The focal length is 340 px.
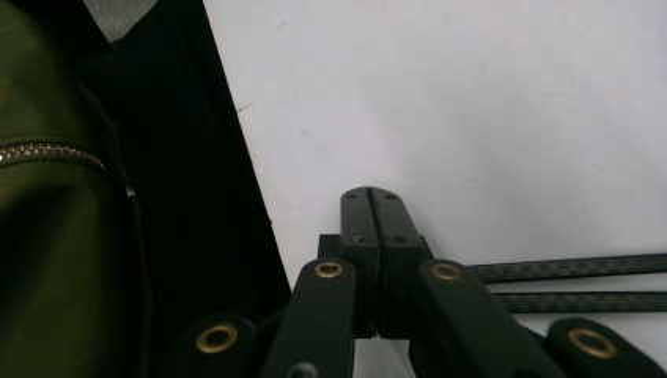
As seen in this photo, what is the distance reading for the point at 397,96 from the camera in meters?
0.13

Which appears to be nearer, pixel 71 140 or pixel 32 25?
pixel 71 140

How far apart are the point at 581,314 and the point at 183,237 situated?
0.19 m

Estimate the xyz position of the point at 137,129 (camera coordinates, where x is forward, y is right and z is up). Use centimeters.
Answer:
(21.4, -12.3, 3.8)

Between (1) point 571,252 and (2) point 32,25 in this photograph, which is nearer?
(1) point 571,252

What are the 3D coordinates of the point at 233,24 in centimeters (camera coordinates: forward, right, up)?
(15.8, -4.6, 7.7)

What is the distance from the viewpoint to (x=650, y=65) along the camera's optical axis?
4.47 inches

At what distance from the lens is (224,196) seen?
0.668ft

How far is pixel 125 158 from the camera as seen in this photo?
20.5 cm

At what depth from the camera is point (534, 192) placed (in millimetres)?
106

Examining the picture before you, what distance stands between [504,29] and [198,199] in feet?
0.58

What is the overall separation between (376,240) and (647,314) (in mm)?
78

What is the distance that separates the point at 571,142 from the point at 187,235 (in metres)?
0.19

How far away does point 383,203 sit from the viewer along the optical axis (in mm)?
91

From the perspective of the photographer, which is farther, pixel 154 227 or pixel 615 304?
pixel 154 227

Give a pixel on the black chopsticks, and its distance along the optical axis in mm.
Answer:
[567, 303], 92 mm

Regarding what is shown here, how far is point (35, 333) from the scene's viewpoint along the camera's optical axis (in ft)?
0.40

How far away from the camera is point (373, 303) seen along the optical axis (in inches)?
2.88
